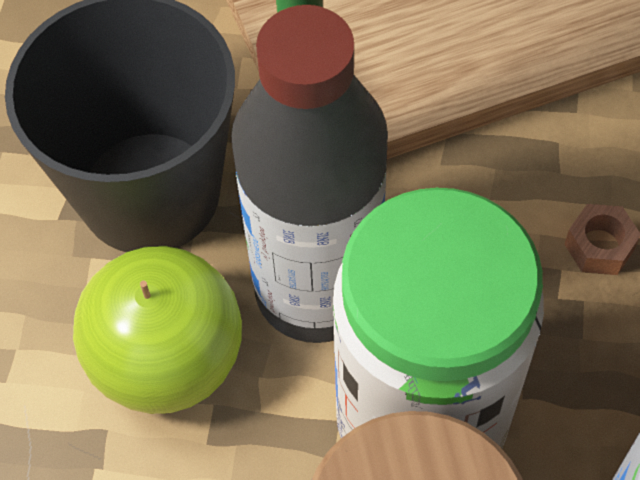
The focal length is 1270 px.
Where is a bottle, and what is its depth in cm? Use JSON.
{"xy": [306, 166], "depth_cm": 41.1}
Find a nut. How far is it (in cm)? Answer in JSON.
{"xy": [609, 224], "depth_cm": 53.8}
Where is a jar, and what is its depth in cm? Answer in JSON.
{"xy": [436, 311], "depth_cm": 38.5}
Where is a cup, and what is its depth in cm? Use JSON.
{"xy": [127, 116], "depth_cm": 55.6}
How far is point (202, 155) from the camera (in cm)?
47.8
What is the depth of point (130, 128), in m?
0.562
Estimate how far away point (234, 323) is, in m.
0.483
